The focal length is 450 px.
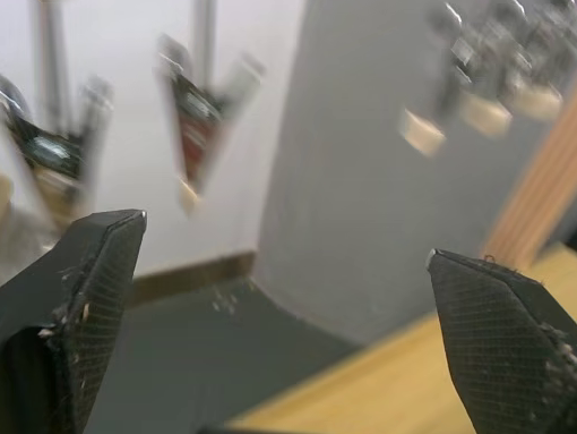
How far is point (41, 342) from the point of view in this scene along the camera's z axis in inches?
2.29

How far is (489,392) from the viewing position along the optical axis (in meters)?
0.081

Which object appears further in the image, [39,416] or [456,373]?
[456,373]

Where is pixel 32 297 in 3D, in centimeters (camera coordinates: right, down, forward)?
(-3.7, 1.2, 6.1)

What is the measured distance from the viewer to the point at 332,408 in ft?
1.075

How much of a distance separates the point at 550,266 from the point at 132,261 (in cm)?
46.1

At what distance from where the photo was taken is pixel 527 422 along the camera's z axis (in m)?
0.072

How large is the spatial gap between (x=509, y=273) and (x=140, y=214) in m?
0.077

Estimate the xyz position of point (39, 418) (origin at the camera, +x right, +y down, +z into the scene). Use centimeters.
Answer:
(-3.7, 3.0, 6.3)

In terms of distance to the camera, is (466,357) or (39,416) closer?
(39,416)

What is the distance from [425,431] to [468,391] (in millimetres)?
258

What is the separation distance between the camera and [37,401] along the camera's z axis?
0.062 metres

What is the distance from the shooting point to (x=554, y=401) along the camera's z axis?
6.7cm

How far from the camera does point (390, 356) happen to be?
14.57 inches

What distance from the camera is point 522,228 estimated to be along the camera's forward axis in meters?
0.489

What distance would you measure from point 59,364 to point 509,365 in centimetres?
7.1

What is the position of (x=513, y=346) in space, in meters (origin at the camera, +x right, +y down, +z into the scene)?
(0.037, 0.022, 0.076)

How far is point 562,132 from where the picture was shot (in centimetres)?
41.5

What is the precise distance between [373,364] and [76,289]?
1.093ft
